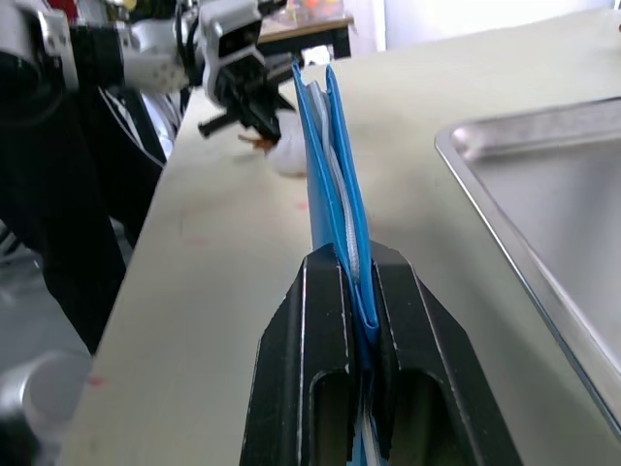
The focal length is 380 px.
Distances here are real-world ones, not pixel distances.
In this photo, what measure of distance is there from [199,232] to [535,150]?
261mm

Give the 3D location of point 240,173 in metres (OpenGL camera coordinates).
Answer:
(-0.064, 0.050, -0.343)

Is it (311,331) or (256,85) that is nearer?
(311,331)

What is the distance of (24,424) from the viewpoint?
0.30 m

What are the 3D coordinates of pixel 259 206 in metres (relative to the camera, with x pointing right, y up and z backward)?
(-0.040, 0.017, -0.296)

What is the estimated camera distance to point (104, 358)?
0.20 metres

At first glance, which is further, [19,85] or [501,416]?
[19,85]

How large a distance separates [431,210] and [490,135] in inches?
4.35

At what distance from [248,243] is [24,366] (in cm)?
24.0

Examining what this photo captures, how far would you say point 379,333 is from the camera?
64 mm

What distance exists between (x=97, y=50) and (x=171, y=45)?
0.07 meters

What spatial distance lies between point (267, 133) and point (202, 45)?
0.10 meters

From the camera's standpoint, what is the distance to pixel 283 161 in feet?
1.07

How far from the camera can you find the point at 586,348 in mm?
139

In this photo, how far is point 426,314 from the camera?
2.55 inches

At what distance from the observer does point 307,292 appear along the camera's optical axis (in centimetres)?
6.9

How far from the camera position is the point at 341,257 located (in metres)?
0.08

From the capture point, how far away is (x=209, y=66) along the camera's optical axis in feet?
1.12

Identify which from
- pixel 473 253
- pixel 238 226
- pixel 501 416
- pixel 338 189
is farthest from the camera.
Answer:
pixel 238 226

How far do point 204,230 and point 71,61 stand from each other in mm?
209

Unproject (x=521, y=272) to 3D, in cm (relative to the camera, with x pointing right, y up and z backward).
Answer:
(9.9, -2.1, -17.8)

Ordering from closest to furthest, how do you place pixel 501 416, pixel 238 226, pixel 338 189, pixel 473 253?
pixel 501 416, pixel 338 189, pixel 473 253, pixel 238 226

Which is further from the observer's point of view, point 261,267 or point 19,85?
point 19,85
